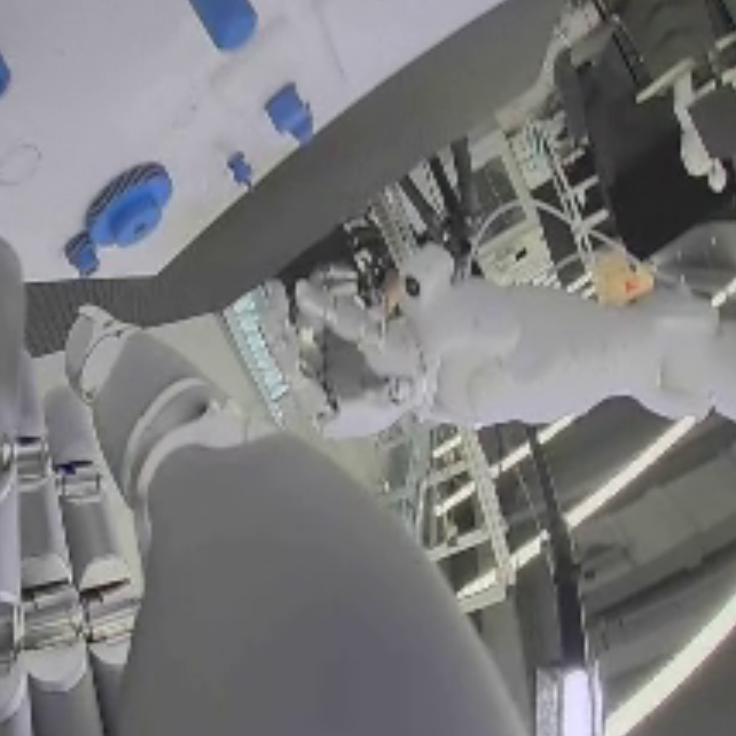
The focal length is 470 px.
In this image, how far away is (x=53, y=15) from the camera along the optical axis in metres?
0.127

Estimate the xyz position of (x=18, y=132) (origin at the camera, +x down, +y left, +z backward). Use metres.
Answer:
(-0.093, 0.139, -0.157)

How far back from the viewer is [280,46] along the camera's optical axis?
0.794 ft

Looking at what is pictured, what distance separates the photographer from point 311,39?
0.833 feet

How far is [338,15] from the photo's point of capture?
250 millimetres

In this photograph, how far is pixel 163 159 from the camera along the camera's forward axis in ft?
0.870

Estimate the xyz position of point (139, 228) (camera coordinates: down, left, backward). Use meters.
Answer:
(-0.079, 0.141, -0.275)

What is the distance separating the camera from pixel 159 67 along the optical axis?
7.68 inches

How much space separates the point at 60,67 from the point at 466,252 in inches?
31.84

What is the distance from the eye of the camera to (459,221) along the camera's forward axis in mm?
888

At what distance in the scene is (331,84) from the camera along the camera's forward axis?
31.7 cm

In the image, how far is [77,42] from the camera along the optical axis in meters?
0.146

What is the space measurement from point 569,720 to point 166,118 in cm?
77.4

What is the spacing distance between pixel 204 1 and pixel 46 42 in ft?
0.208

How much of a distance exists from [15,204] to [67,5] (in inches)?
4.21

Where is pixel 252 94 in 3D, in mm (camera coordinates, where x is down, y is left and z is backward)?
(-136, 60, -269)
